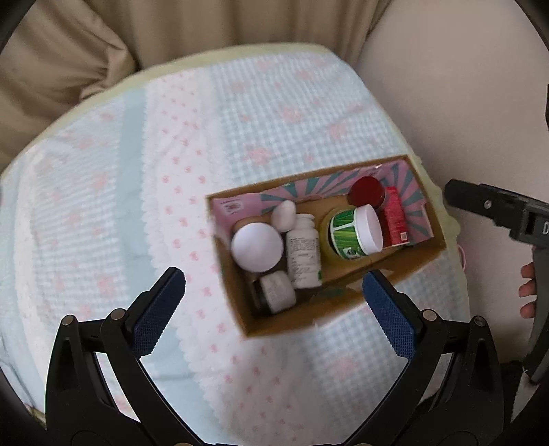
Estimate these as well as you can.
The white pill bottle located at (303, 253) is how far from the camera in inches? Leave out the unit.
11.1
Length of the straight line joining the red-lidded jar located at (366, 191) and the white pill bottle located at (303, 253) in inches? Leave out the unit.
5.4
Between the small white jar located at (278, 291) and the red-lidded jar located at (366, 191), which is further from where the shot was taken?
red-lidded jar
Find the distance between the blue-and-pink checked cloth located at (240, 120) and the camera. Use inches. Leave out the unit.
15.6
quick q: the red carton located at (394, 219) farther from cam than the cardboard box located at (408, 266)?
Yes
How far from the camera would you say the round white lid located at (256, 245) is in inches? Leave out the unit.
11.1
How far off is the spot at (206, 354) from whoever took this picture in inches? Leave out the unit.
10.4
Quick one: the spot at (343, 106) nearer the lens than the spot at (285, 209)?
No
